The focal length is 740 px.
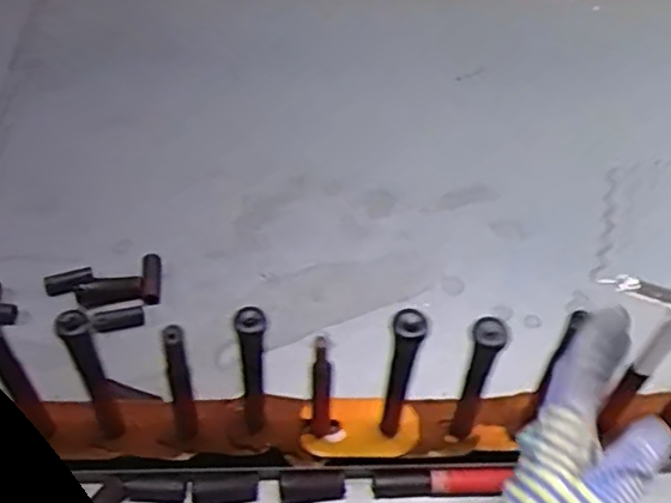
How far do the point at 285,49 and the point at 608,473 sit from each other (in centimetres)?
73.7

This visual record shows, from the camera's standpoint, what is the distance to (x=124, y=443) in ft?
1.827

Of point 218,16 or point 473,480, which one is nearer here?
point 473,480

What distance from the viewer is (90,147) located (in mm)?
983

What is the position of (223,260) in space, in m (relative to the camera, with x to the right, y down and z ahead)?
(-0.103, 0.008, 0.688)

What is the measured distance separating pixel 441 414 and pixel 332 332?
0.123 meters

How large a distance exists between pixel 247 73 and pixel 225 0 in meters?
0.097

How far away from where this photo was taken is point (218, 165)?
946 millimetres

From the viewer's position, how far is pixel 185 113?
0.965 meters

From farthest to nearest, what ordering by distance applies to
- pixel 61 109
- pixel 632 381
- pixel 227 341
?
pixel 61 109 → pixel 227 341 → pixel 632 381

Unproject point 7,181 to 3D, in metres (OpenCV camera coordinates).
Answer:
(-0.427, -0.091, 0.982)

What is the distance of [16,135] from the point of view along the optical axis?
93.4 centimetres

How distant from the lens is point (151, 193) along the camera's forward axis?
1.012 meters

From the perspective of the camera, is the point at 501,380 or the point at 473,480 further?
the point at 501,380

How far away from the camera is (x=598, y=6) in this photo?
0.952 meters

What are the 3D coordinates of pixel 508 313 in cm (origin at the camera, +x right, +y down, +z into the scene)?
(15.2, 5.4, 64.8)

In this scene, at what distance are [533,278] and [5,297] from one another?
1.536 feet

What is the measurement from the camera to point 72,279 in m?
0.659

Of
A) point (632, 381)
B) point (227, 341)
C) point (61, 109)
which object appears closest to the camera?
point (632, 381)

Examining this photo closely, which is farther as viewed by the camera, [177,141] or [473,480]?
[177,141]

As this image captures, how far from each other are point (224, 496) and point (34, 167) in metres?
0.613

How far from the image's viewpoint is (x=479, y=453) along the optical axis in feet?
1.811

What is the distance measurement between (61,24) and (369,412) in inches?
27.28
